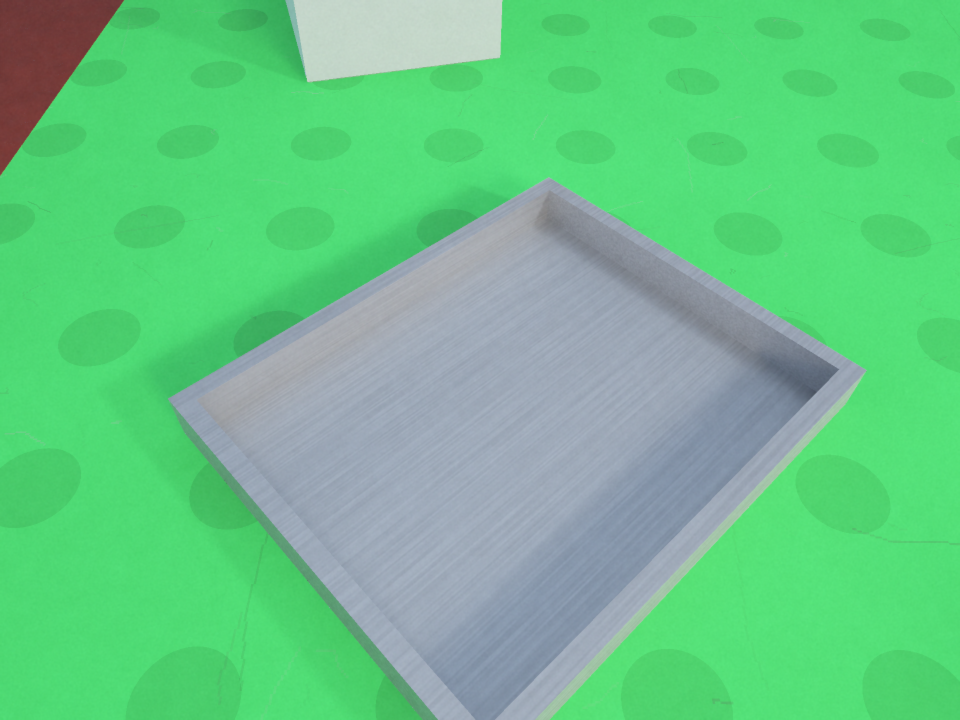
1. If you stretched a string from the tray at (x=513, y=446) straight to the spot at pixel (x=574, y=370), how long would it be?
It comes to 3.2 cm.
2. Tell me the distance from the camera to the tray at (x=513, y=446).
19.4 cm.
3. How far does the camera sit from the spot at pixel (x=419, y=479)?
It's about 18.7 cm away.
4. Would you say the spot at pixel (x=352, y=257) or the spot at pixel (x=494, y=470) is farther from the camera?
Looks like the spot at pixel (x=352, y=257).
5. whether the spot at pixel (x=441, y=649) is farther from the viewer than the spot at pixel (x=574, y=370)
no
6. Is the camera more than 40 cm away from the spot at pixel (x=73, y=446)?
no
